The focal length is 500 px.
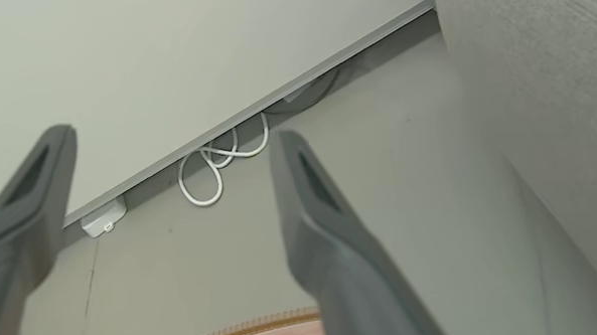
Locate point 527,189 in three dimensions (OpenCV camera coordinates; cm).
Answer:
(24.8, 2.2, 62.4)

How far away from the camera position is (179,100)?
78.2cm

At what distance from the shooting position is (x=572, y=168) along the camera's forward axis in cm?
33.6

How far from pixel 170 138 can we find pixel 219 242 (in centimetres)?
19.9

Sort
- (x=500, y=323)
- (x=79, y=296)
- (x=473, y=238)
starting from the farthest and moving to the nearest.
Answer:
1. (x=79, y=296)
2. (x=473, y=238)
3. (x=500, y=323)

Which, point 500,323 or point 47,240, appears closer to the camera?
point 47,240

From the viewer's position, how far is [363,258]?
0.260 feet

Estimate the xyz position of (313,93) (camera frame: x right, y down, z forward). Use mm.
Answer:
(24, -132, 890)

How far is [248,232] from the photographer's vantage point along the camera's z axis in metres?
0.769

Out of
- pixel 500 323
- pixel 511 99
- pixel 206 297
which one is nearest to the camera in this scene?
pixel 511 99

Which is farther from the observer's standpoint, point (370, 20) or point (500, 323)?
point (370, 20)

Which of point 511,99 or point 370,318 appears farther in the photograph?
point 511,99

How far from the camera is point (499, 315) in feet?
1.823

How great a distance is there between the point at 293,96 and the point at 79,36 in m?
0.393

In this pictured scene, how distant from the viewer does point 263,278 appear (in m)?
0.706

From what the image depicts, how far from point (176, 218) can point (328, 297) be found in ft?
2.665

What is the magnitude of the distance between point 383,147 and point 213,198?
11.39 inches

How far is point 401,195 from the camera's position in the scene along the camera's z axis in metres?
0.691

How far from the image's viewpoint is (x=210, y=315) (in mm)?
705

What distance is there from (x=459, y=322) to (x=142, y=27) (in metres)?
0.540

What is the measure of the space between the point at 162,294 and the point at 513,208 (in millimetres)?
494

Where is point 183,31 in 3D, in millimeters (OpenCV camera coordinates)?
(-168, -203, 705)

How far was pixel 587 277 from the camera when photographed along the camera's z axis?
1.782 ft
